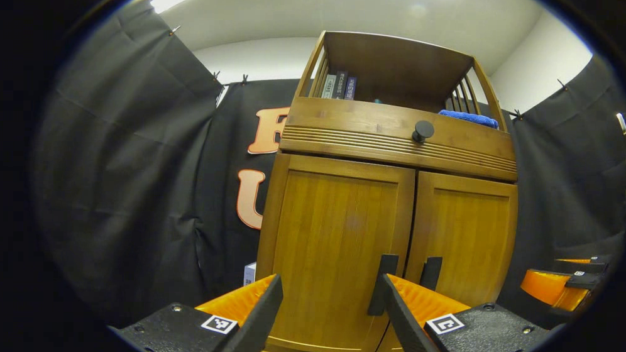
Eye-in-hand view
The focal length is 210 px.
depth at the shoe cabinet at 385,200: 12.7 in.
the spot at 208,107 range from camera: 37.7 in.
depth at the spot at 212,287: 30.5 in.
